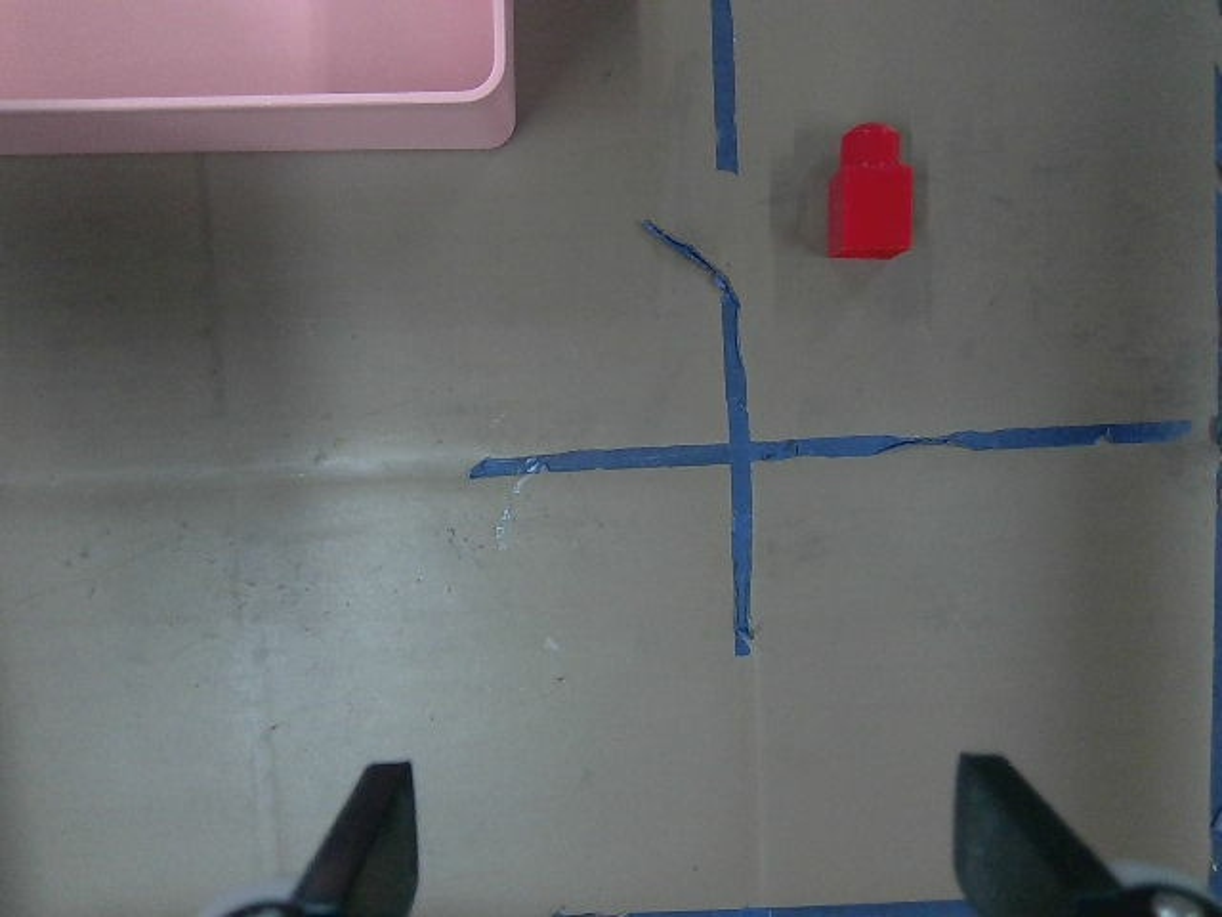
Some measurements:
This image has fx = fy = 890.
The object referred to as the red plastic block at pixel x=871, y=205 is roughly 0.060 metres long.
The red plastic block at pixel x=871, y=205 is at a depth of 0.393 metres.
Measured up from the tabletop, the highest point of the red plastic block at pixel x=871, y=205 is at 0.032 metres.
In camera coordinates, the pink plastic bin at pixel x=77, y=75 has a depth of 0.422 metres.
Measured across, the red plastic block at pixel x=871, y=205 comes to 0.035 metres.
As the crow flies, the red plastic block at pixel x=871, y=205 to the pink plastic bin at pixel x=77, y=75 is 0.379 metres.
